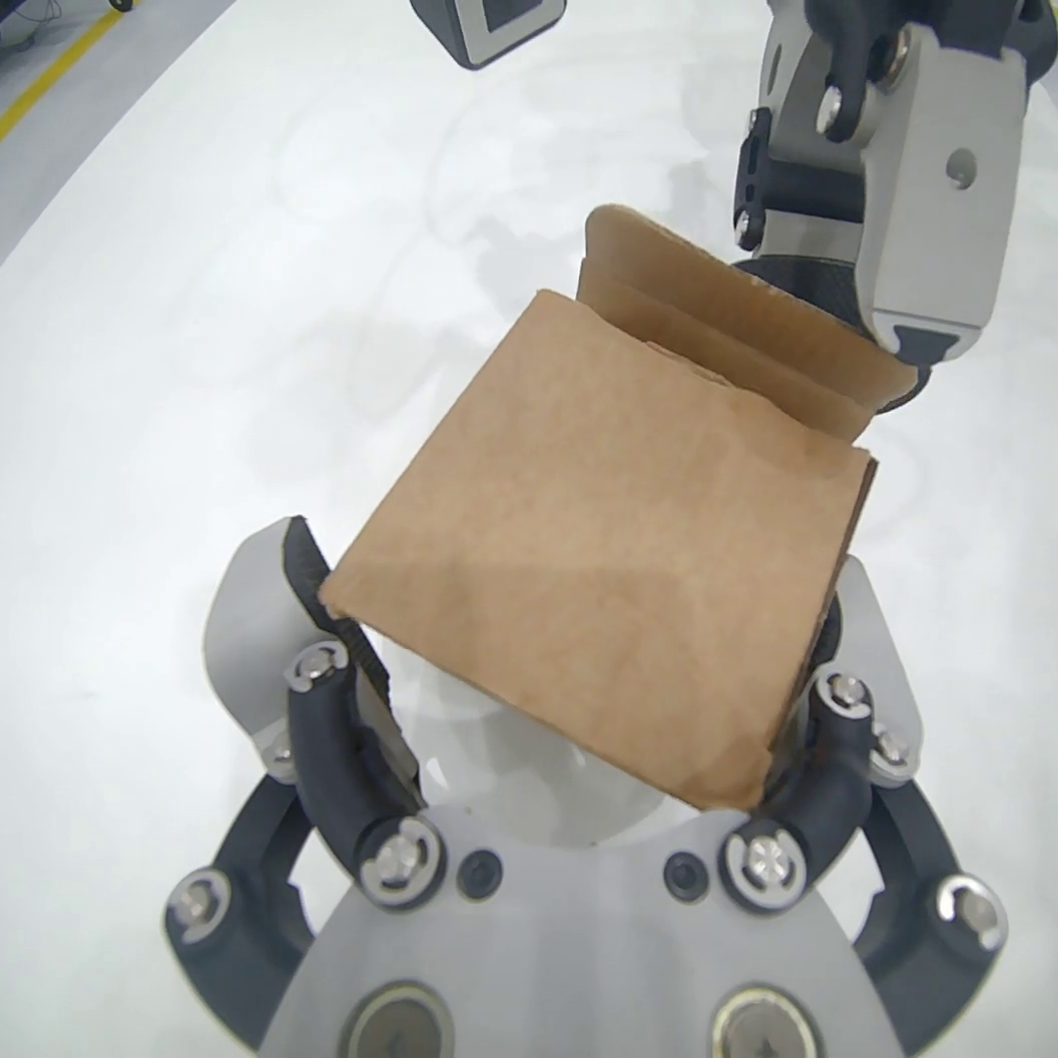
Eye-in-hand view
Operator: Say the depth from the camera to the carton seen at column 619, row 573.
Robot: I'd estimate 8.6 cm.
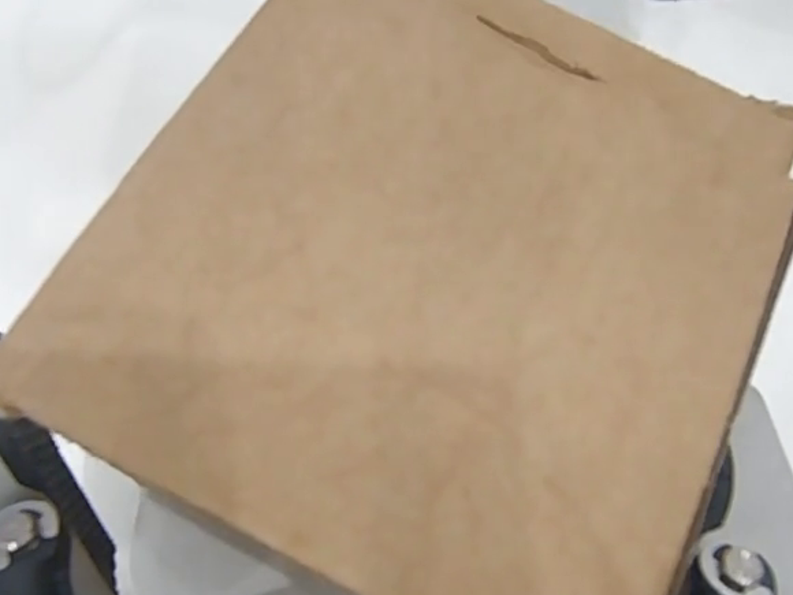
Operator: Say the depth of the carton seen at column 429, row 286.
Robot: I'd estimate 8.3 cm.
